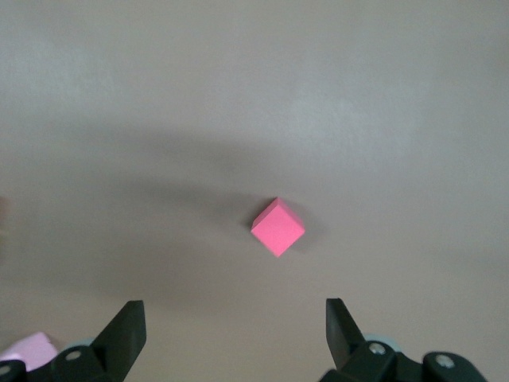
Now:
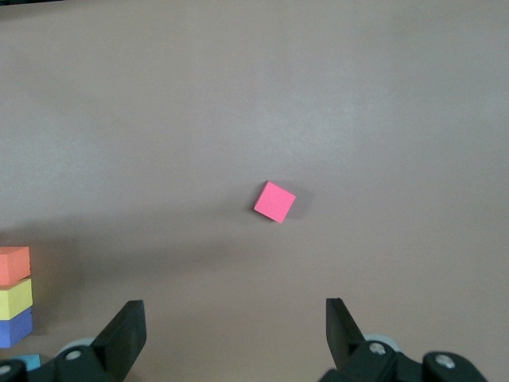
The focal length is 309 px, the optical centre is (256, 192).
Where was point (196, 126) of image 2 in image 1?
[212, 107]
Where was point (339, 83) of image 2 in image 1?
[403, 105]
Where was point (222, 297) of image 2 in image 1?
[189, 309]
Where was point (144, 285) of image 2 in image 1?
[105, 271]
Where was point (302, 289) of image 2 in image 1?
[281, 326]
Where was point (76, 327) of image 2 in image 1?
[20, 294]
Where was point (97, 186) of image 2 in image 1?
[76, 146]
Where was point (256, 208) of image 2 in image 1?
[255, 232]
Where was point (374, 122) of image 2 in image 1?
[427, 166]
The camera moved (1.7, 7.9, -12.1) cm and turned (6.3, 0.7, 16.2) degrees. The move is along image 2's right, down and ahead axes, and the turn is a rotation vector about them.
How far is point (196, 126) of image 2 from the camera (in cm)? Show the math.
In image 1: (212, 107)
Lens distortion: small
Corrected for the turn = (212, 107) rotated by (-6.3, -0.7, -16.2) degrees = (192, 158)
Disparity in y = 158 − 126 = 32 px
Pixels from centre = 158 − 192 = -34 px
Depth = (focal length × move down − pixels from centre × move ahead) / disparity = (309 × 7.9 − (-34) × (-12.1)) / 32 = (2441.1 − 411.4) / 32 = 2029.7 / 32 = 63.4 cm
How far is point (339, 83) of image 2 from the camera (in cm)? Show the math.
In image 1: (403, 105)
Lens distortion: small
Corrected for the turn = (403, 105) rotated by (-6.3, -0.7, -16.2) degrees = (370, 105)
Disparity in x = 370 − 339 = 31 px
Pixels from centre = 370 − 256 = 114 px
Depth = (focal length × move right − pixels from centre × move ahead) / disparity = (309 × 1.7 − 114 × (-12.1)) / 31 = (525.3 − (-1379.4)) / 31 = 1904.7 / 31 = 61.4 cm
